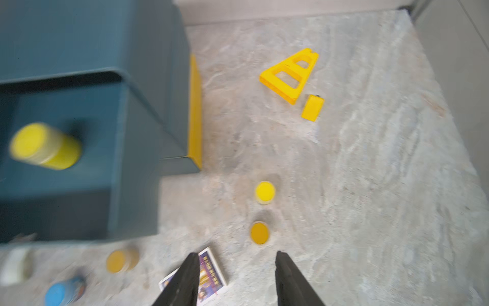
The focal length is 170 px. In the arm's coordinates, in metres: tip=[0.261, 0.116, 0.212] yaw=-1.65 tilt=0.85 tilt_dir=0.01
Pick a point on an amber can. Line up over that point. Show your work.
Amber can: at (259, 232)
Where the gripper would land: (251, 242)
Offset right in the image ≈ 0.015 m
Offset up in the image ≈ 0.013 m
Image right, in the arm's axes = (cos(yaw), sin(yaw)) = (cos(-1.65), sin(-1.65)) = (-0.079, -0.997)
Image up, in the arm's axes = (-sin(yaw), cos(yaw)) = (0.997, -0.079)
Move = offset right · image right + offset up · image up = 0.015 · (-0.079, -0.997) + 0.013 · (0.997, -0.079) = (0.012, -0.016) m
Target = tip + move = (0.261, 0.116) + (0.012, -0.016) = (0.273, 0.100) m
Length of the move = √(0.012² + (-0.016)²) = 0.02000 m
Lined up before moving (within 0.02 m)? 0.02000 ≥ 0.02, so no
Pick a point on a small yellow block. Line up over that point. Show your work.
Small yellow block: at (313, 108)
Where the gripper would land: (251, 242)
Offset right in the image ≈ 0.128 m
Offset up in the image ≈ 0.228 m
Image right, in the arm's axes = (cos(yaw), sin(yaw)) = (cos(-1.65), sin(-1.65)) = (-0.079, -0.997)
Image up, in the arm's axes = (-sin(yaw), cos(yaw)) = (0.997, -0.079)
Move = offset right · image right + offset up · image up = 0.128 · (-0.079, -0.997) + 0.228 · (0.997, -0.079) = (0.217, -0.146) m
Target = tip + move = (0.261, 0.116) + (0.217, -0.146) = (0.478, -0.030) m
Length of the move = √(0.217² + (-0.146)²) = 0.262 m
Lined up before moving (within 0.02 m)? 0.262 ≥ 0.02, so no
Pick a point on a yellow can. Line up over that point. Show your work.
Yellow can: at (265, 192)
Where the gripper would land: (251, 242)
Offset right in the image ≈ 0.026 m
Offset up in the image ≈ 0.073 m
Image right, in the arm's axes = (cos(yaw), sin(yaw)) = (cos(-1.65), sin(-1.65)) = (-0.079, -0.997)
Image up, in the arm's axes = (-sin(yaw), cos(yaw)) = (0.997, -0.079)
Move = offset right · image right + offset up · image up = 0.026 · (-0.079, -0.997) + 0.073 · (0.997, -0.079) = (0.071, -0.032) m
Target = tip + move = (0.261, 0.116) + (0.071, -0.032) = (0.332, 0.084) m
Length of the move = √(0.071² + (-0.032)²) = 0.078 m
Lined up before moving (within 0.02 m)? 0.078 ≥ 0.02, so no
